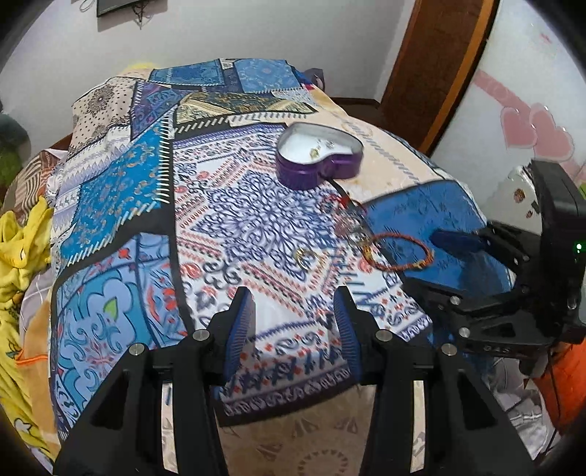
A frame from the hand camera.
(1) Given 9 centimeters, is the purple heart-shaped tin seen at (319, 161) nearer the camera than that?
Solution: No.
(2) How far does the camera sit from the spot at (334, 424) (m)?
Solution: 0.092 meters.
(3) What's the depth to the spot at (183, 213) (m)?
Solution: 0.185 meters.
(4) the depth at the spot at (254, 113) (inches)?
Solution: 12.1 inches.
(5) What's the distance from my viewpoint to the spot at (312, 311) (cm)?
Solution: 15.1 centimeters.
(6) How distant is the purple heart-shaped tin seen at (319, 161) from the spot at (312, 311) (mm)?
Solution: 139 millimeters.
